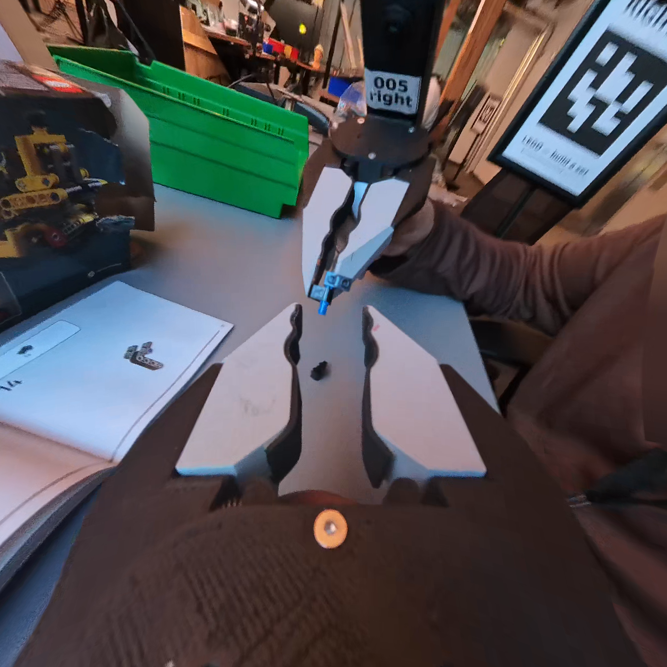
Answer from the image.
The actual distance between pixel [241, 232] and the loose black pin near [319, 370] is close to nine inches.
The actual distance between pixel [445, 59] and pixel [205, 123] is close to two hundred twenty inches.
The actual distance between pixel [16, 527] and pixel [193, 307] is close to seven inches.
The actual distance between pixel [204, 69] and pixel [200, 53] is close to eleven inches.
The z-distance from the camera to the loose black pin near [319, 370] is nine inches.
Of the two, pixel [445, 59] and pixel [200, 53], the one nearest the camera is pixel [200, 53].
